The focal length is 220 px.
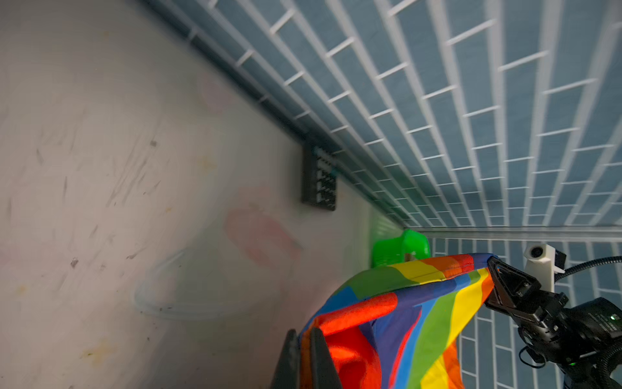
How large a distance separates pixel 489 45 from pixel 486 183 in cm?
35.8

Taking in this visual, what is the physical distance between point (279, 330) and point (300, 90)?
1.247 ft

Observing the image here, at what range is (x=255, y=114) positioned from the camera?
1.210 ft

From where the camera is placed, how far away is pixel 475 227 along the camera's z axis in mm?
743

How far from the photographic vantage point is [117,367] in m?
0.225

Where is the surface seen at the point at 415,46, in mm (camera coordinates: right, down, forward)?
(125, -171, 241)

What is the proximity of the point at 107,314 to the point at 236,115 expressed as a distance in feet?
0.930

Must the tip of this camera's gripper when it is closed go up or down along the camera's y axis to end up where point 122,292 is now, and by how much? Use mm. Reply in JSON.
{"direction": "down", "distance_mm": 30}

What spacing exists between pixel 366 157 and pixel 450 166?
0.171 m

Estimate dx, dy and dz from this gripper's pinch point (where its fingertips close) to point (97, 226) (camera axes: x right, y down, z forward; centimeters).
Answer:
(-20.7, -3.7, 12.5)

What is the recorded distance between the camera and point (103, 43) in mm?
231

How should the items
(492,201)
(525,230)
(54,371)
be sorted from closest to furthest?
(54,371) → (492,201) → (525,230)

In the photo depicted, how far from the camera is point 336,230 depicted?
524mm

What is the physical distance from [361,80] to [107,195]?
13.09 inches

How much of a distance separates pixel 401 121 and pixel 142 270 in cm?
41.4

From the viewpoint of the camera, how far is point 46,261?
19.4 cm

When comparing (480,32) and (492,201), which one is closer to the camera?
(480,32)

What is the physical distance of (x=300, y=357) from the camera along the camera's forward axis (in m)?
0.080

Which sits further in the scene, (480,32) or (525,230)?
(525,230)

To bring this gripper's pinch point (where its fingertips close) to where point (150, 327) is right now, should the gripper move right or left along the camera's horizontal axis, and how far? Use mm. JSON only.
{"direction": "left", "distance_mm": 174}

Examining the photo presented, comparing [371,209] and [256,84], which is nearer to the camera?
[256,84]

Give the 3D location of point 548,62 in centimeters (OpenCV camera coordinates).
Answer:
(25.6, -14.6, 22.8)

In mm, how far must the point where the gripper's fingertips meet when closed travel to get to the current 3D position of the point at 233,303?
264

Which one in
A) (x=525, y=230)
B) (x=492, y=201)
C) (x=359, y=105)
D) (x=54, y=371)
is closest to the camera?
(x=54, y=371)

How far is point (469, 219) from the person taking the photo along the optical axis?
0.693m

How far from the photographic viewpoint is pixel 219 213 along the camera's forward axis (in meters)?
0.314

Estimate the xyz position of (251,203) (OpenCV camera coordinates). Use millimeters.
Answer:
(-84, -12, 353)
